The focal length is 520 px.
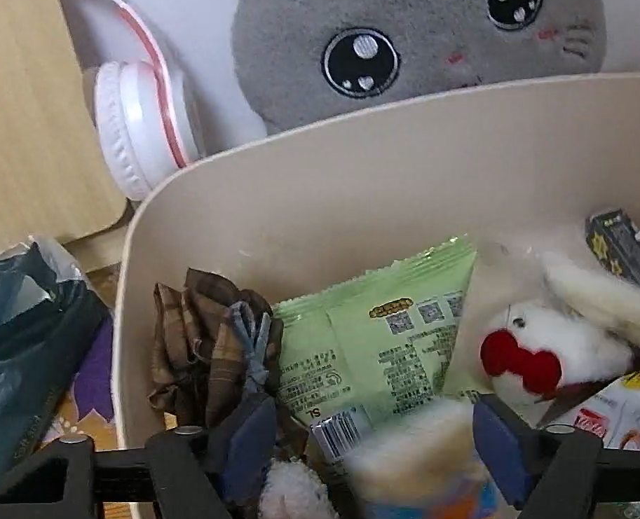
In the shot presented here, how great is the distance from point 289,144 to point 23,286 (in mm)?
174

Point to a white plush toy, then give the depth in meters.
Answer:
(560, 347), 0.216 meters

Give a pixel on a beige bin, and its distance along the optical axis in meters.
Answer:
(518,136), 0.245 meters

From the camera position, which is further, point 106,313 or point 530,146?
point 106,313

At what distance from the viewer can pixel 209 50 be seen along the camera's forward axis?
12.81 inches

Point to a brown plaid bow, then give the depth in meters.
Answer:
(209, 347), 0.167 meters

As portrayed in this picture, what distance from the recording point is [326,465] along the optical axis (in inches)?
7.19

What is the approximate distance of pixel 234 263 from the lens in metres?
0.252

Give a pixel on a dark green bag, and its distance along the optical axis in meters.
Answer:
[6,368], 0.249 meters

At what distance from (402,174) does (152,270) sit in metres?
0.123

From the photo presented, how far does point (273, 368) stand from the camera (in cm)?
18.7

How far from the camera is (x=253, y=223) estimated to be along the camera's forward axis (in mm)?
241

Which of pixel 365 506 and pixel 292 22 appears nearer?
pixel 365 506

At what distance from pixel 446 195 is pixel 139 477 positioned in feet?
0.698

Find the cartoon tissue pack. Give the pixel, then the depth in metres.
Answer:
[427,480], 0.168 metres

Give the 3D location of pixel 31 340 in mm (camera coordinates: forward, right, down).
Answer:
(260, -163, 43)

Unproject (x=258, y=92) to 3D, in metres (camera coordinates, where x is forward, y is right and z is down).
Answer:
(0.296, -0.037, -0.098)

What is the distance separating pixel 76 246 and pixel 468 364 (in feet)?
0.896

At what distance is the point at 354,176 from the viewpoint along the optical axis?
239 mm

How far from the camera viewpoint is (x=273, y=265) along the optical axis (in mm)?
264

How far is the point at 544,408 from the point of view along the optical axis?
211mm

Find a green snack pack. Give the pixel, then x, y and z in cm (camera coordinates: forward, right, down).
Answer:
(378,340), at (19.6, 2.2, 3.0)

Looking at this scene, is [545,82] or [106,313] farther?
[106,313]
